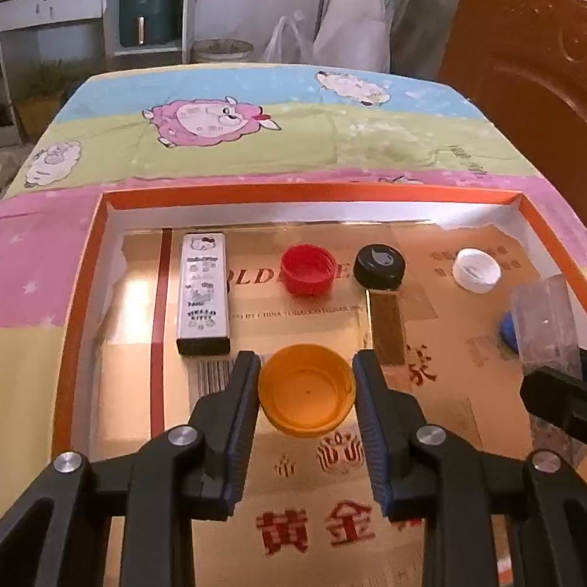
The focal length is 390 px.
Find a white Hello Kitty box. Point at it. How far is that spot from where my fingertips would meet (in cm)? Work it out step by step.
Where the fingertips would meet: at (307, 362), depth ≈ 13.1 cm
White Hello Kitty box: at (203, 291), depth ≈ 18.7 cm
Ahead = object depth - fingertip depth = 18.7 - 13.1 = 5.6 cm
Right of the fingertips ≈ -5.1 cm
Down from the fingertips ≈ -2.0 cm
Straight-line distance = √(ahead² + right² + down²) = √(5.6² + (-5.1)² + (-2.0)²) = 7.8 cm
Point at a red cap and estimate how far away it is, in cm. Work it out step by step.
Location: (308, 267)
Opposite edges: (280, 271), (337, 271)
Size in the image = 337 - 280 = 57 px
True size ≈ 3.1 cm
Distance = focal length × true size / size in the image = 390 × 3.1 / 57 = 21.2 cm
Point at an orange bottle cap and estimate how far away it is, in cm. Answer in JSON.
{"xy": [308, 396], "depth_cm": 11.8}
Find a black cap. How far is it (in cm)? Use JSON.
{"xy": [379, 266], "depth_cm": 21.8}
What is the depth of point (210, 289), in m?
0.189
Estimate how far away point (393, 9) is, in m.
1.155
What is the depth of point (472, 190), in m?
0.260
